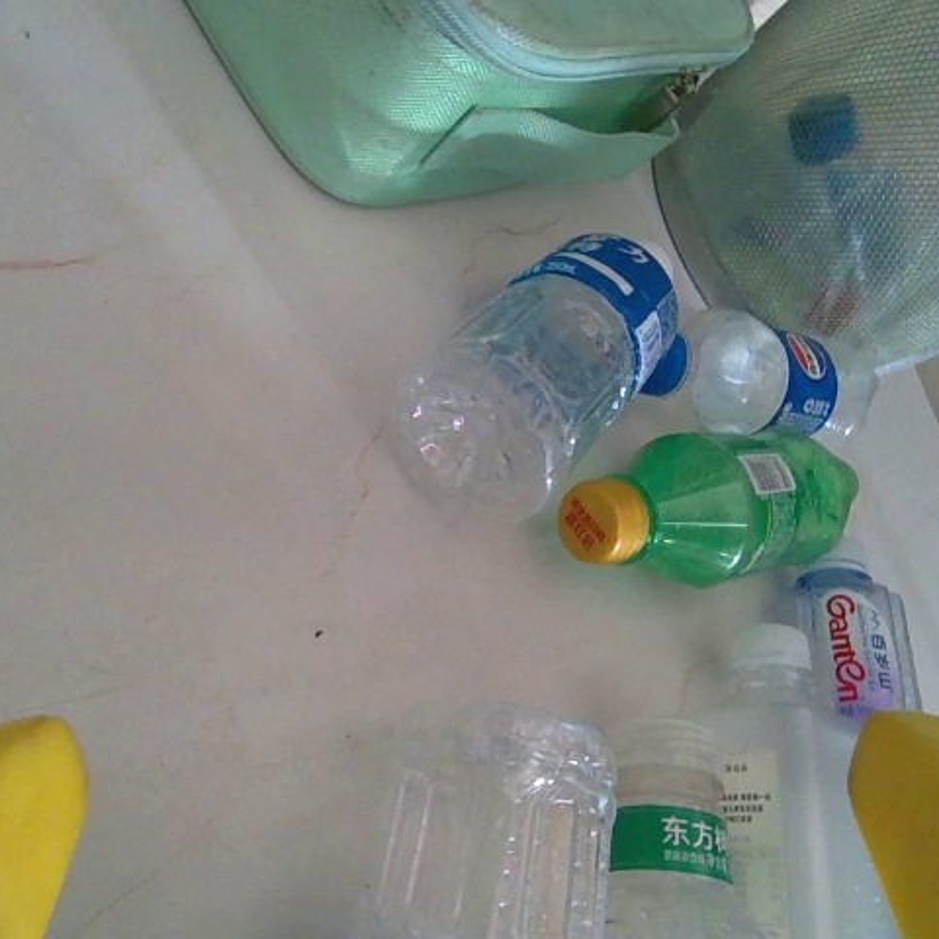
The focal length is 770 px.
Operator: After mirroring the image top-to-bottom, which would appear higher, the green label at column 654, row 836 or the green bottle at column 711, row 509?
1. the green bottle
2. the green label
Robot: 2
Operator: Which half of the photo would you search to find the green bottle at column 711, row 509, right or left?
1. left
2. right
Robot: 2
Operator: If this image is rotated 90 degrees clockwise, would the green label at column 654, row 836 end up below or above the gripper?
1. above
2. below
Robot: 2
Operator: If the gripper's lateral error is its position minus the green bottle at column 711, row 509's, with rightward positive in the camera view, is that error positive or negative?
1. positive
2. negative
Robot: 2
